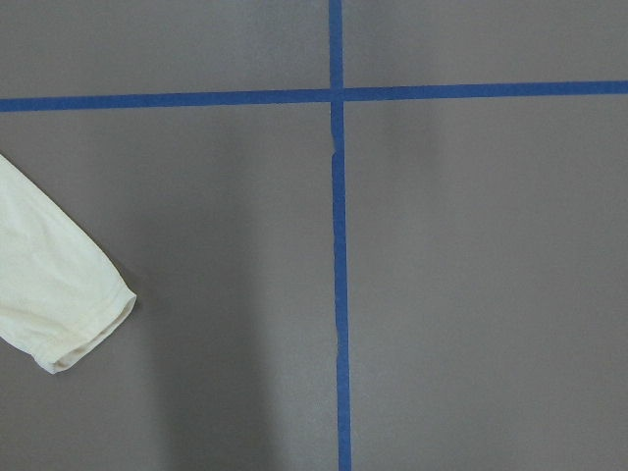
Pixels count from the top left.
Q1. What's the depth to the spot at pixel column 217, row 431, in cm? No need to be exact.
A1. 36 cm

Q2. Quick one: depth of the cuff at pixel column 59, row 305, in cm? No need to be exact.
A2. 35 cm

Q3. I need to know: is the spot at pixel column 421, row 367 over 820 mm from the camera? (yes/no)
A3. No

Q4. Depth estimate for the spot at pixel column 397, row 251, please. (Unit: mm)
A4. 350 mm

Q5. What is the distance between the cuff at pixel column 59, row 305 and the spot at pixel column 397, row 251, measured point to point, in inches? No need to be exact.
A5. 10 in

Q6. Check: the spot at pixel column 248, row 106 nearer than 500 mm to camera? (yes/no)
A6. Yes

